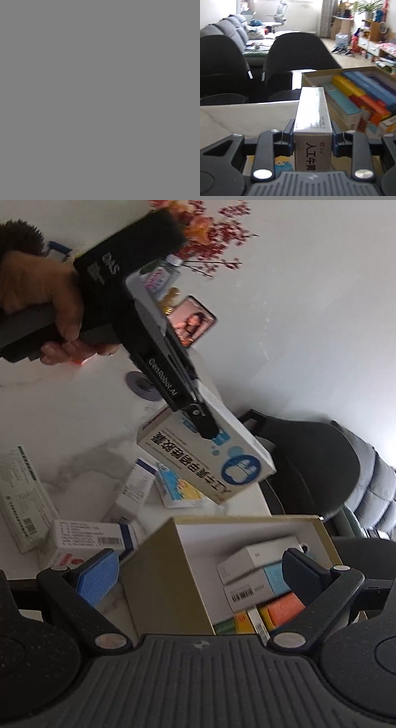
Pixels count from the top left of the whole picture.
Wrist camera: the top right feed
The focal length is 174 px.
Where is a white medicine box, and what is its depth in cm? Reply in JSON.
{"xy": [312, 113], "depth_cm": 15.4}
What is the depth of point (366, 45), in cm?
334.7
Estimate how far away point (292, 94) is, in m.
1.14
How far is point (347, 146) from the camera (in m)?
0.11
